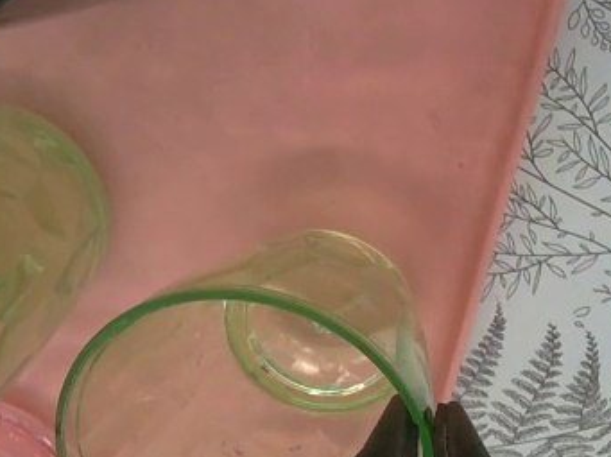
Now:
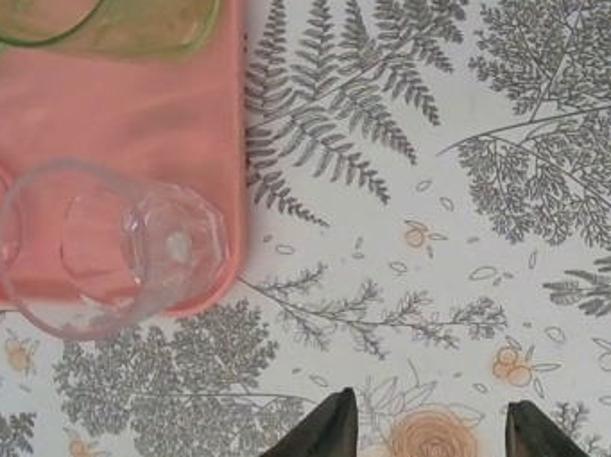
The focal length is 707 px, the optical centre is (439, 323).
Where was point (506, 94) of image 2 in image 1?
out of view
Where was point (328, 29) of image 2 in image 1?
[554, 377]
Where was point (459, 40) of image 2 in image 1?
out of view
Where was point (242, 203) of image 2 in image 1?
out of view
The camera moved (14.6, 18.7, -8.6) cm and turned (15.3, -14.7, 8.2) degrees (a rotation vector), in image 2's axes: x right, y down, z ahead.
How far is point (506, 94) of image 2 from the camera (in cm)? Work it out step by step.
Match in image 1: out of view, so can't triangulate
Estimated depth ~ 27.7 cm
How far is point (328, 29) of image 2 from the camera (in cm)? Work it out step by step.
Match in image 1: (554, 377)
Lens distortion: small
Corrected for the turn = (554, 377) rotated by (-15.3, 14.7, -8.2) degrees = (789, 555)
Parallax in y = 555 - 29 = 526 px
Pixels from centre = 555 - 323 = 232 px
Depth = (focal length * move down - pixels from centre * move ahead) / parallax = (707 * 18.7 - 232 * (-8.6)) / 526 = (13220.9 - (-1995.2)) / 526 = 15216.1 / 526 = 28.9 cm
